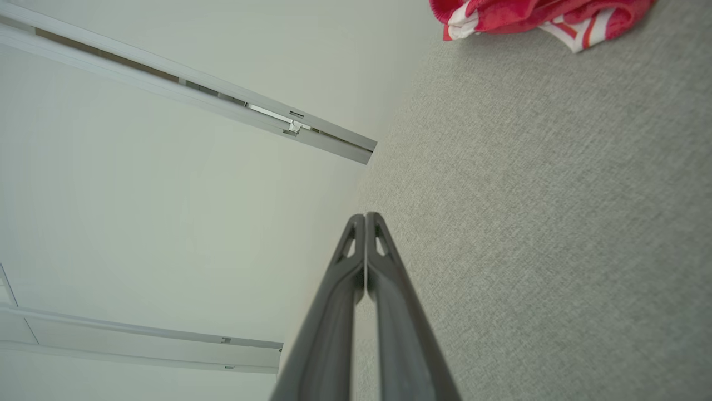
Depth of the spot at pixel <92, 166> from the viewer? Answer in millimeters.
698 mm
Camera distance of the spot at pixel <222, 309>? Answer in millimeters.
1070 mm
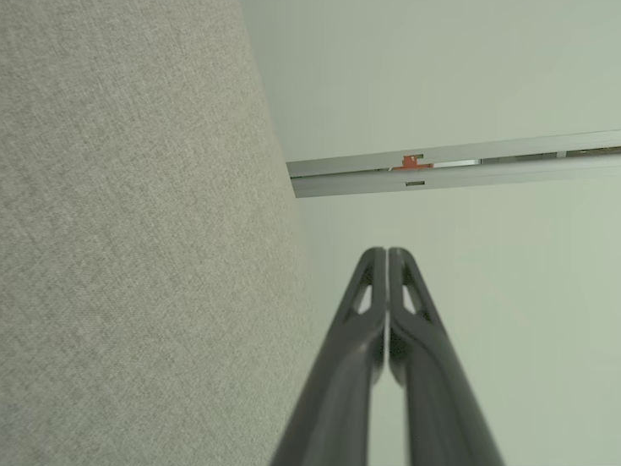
Depth of the spot at pixel <64, 28> from the viewer? Answer in millimeters.
184 mm
Camera distance of the spot at pixel <82, 123>? Answer in millimeters.
189 mm
